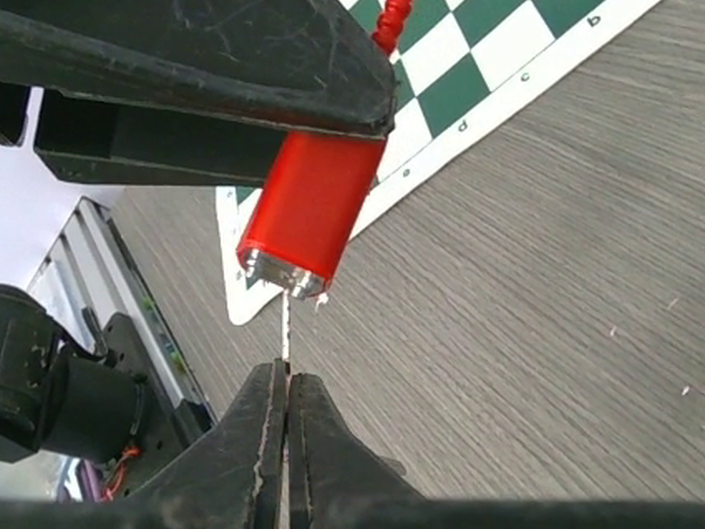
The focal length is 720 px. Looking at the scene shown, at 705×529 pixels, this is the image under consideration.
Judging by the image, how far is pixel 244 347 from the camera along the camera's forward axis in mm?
427

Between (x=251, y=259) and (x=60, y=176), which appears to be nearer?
(x=251, y=259)

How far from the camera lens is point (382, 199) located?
0.39m

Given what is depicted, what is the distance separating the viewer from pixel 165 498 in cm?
7.7

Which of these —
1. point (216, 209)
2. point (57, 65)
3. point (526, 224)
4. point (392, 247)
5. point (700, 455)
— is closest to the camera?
point (57, 65)

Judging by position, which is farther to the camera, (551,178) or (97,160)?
(551,178)

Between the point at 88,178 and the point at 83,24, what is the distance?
0.06 metres

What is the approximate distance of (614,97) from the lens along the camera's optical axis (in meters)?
0.31

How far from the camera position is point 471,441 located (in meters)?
0.29

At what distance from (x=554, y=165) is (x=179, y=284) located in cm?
28.9

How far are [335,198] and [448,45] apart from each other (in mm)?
296

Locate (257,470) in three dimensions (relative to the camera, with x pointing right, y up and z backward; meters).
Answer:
(-0.012, -0.026, -0.089)

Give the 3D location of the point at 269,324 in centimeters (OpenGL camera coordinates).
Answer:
(-4.9, -3.5, -41.8)

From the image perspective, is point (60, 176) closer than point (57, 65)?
No

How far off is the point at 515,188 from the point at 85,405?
0.919 ft

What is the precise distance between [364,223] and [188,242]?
183 mm

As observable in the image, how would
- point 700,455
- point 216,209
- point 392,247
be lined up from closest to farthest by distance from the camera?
point 700,455 → point 392,247 → point 216,209

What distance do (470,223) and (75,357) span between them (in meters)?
0.26

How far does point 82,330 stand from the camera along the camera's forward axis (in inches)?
23.25

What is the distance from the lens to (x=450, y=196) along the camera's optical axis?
0.36 m

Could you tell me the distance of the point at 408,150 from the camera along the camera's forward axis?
0.39 meters

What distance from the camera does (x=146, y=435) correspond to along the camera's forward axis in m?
0.44

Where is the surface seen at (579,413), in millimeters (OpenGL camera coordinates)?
(83, -55, -268)
